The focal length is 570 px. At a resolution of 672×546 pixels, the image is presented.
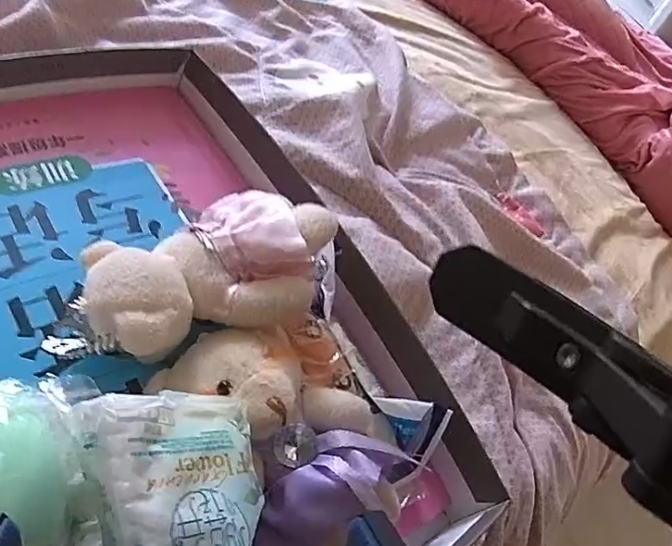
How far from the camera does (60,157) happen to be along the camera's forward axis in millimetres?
254

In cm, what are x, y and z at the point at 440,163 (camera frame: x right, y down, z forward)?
(8.1, -8.4, 42.5)

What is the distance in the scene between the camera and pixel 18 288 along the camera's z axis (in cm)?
20.2

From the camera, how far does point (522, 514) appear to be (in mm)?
280

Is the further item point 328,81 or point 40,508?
point 328,81

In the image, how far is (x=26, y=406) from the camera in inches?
5.43

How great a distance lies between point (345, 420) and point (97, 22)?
0.32 m

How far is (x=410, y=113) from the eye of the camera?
1.433ft

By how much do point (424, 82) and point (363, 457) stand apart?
37.5 centimetres

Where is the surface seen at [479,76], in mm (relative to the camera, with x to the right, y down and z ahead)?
(179, -234, 636)

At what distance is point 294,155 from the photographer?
334 mm

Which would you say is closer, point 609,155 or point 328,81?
point 328,81

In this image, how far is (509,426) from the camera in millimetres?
294

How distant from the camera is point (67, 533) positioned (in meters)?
0.13

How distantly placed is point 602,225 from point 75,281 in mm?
495

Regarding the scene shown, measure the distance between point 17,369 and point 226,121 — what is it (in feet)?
0.60

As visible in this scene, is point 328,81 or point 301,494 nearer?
point 301,494

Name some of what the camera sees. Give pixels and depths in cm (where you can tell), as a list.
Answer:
- green mesh puff (9, 456)
- shallow grey tray (240, 113): 30.2 cm
- wrapped tissue pack (183, 510): 13.1 cm
